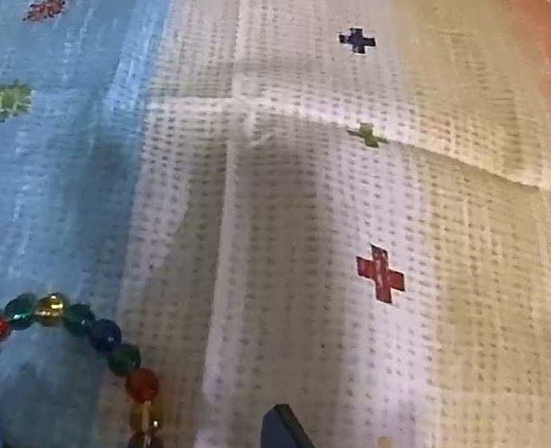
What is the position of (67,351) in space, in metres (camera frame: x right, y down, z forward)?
(-0.060, 0.037, 0.131)

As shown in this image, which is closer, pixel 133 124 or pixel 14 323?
pixel 14 323

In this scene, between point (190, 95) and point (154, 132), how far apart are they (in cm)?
2.3

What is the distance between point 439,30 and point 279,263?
0.545 feet

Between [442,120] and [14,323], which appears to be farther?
[442,120]

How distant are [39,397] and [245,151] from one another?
10.7cm

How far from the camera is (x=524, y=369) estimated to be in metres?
0.157

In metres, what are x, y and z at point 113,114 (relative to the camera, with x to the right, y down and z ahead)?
(-0.058, -0.042, 0.175)

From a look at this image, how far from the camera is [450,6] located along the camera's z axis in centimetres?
25.3

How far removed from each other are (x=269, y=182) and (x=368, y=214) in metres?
0.036

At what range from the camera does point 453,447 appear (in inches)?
5.43

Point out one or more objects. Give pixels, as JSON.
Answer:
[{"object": "multicoloured bead bracelet", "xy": [58, 408]}]

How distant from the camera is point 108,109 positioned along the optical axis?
175 mm

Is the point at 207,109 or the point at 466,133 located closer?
the point at 207,109

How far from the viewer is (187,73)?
0.190 metres

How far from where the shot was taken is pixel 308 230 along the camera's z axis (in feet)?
0.540

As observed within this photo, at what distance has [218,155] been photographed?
0.567 feet

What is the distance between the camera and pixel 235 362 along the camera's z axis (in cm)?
13.8
